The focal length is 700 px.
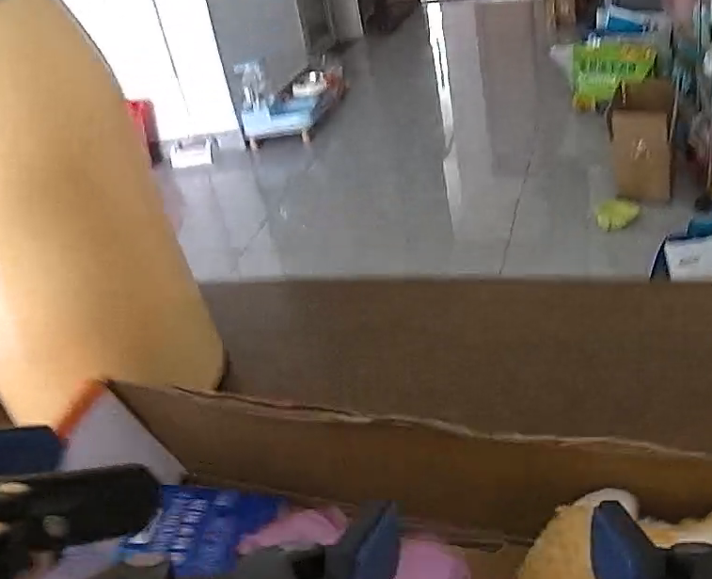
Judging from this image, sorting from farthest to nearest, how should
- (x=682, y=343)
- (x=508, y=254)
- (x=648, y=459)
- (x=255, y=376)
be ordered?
(x=508, y=254) > (x=255, y=376) > (x=682, y=343) > (x=648, y=459)

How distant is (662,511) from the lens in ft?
0.73

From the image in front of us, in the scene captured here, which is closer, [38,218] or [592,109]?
[38,218]

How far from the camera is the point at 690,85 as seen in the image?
6.056ft

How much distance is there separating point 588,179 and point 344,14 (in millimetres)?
2121

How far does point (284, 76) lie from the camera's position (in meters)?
3.13

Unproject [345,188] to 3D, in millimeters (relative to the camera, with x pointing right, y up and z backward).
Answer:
(-41, 342, -2382)

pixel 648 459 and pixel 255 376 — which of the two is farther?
pixel 255 376

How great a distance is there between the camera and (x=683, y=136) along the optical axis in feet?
6.11

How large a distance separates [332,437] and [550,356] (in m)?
0.15

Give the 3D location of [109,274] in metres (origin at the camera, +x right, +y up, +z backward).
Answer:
(-0.122, 0.009, -0.329)

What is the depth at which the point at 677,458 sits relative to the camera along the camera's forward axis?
211 millimetres

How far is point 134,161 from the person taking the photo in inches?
13.37

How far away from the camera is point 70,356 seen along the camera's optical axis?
327mm

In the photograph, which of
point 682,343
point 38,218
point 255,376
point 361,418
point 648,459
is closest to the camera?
point 648,459

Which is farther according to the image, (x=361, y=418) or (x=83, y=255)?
(x=83, y=255)

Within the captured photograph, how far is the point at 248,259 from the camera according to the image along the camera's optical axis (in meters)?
2.14

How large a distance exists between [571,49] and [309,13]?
154.7 centimetres

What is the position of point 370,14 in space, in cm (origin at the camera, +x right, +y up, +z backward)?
(2.9, 156.8, -380.2)

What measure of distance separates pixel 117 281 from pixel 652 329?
285 millimetres

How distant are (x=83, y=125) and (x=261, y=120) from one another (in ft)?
8.36

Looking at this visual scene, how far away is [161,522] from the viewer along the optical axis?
0.30m

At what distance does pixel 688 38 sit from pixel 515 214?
0.80 m
